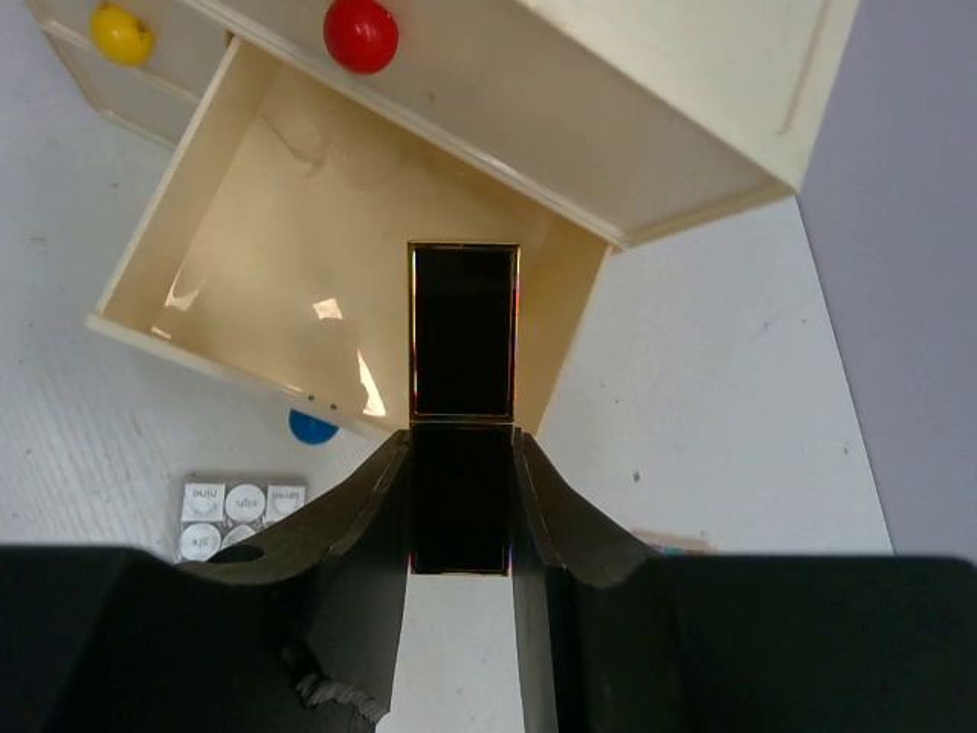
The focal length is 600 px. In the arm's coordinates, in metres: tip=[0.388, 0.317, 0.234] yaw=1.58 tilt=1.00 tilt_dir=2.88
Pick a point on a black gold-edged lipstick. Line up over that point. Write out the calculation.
Black gold-edged lipstick: pixel (463, 329)
Going straight down, the gripper lands at: (463, 442)
Gap right in the image ≈ -0.010 m
Gap up in the image ≈ 0.025 m
Image right, in the arm's axes = (cos(yaw), sin(yaw)) = (cos(1.58), sin(1.58)) = (-0.009, 1.000)
Image up, in the arm's axes = (-sin(yaw), cos(yaw)) = (-1.000, -0.009)
Move = gap right × image right + gap up × image up = -0.010 × (-0.009, 1.000) + 0.025 × (-1.000, -0.009) = (-0.025, -0.010) m
Goal = tip + move = (0.388, 0.317) + (-0.025, -0.010) = (0.363, 0.307) m
Distance to move = √((-0.025)² + (-0.010)²) = 0.027 m
Lined up already (within 0.02 m)? 0.027 ≥ 0.02, so no
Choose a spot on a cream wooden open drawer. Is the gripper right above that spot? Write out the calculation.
Cream wooden open drawer: pixel (290, 260)
Going straight down, the gripper lands at: (463, 442)
Gap right in the image ≈ -0.034 m
Gap up in the image ≈ 0.071 m
Image right, in the arm's axes = (cos(yaw), sin(yaw)) = (cos(1.58), sin(1.58)) = (-0.009, 1.000)
Image up, in the arm's axes = (-sin(yaw), cos(yaw)) = (-1.000, -0.009)
Move = gap right × image right + gap up × image up = -0.034 × (-0.009, 1.000) + 0.071 × (-1.000, -0.009) = (-0.071, -0.035) m
Goal = tip + move = (0.388, 0.317) + (-0.071, -0.035) = (0.317, 0.282) m
Distance to move = √((-0.071)² + (-0.035)²) = 0.079 m
Lined up (within 0.02 m)? 0.079 ≥ 0.02, so no
